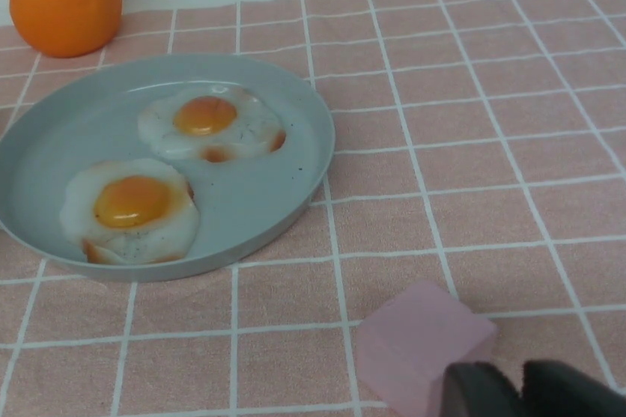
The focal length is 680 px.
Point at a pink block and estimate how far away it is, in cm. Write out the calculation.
Pixel: (415, 342)
Edge pixels: (380, 397), (458, 299)
Size in pixels = sqrt((458 - 380)^2 + (397 - 299)^2) = 125 px
True size: about 4.7 cm
Distance = focal length * true size / size in pixels = 680 * 4.7 / 125 = 25.6 cm
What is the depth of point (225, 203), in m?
0.351
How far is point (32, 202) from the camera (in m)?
0.364
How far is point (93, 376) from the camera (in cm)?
28.5
